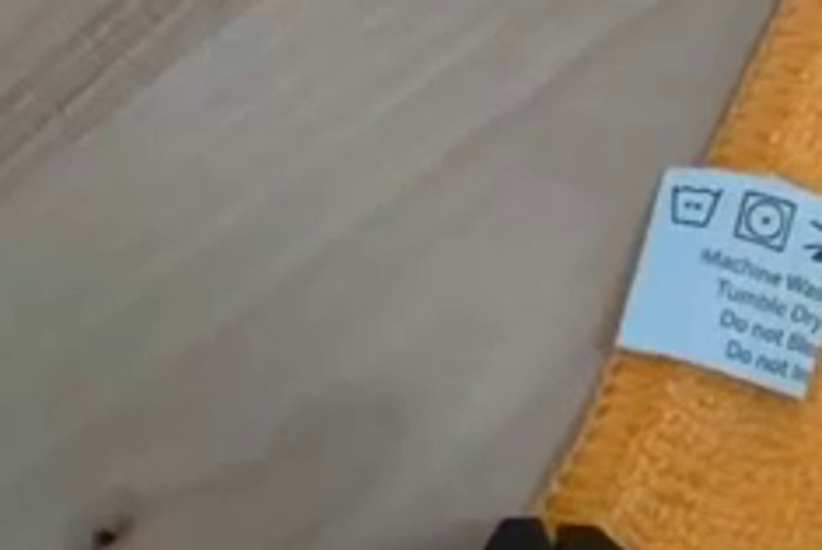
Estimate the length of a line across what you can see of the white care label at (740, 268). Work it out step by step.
Physical size ≈ 1.8 cm
Endpoints: (712, 368), (767, 176)
Apparent size = √((767 - 712)² + (368 - 176)²) = 200 px
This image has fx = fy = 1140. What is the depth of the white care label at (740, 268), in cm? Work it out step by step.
Distance from the camera = focal length × physical size / apparent size = 1140 × 1.8 / 200 = 10.3 cm
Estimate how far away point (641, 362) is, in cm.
10.4
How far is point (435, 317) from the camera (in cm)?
9.7
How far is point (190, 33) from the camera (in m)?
0.09
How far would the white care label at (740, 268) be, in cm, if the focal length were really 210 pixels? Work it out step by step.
Distance from the camera = focal length × physical size / apparent size = 210 × 1.8 / 200 = 1.9 cm
